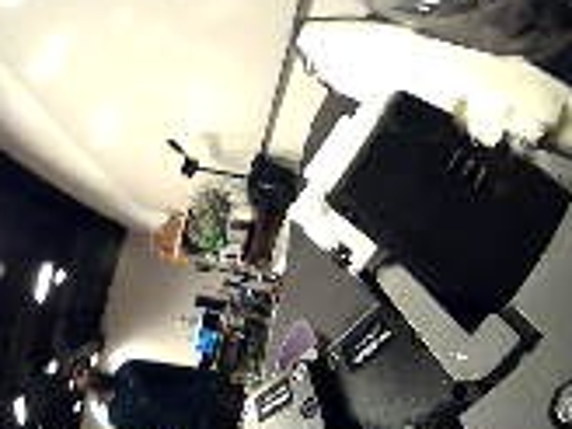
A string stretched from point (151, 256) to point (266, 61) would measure 660 cm.
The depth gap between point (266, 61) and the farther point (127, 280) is 526 cm.
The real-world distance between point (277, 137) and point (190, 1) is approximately 66 cm.
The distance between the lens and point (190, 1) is 50 cm.
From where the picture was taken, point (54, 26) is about 55 cm away.
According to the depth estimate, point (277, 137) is 110 cm from the camera.
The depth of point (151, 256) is 621 cm.
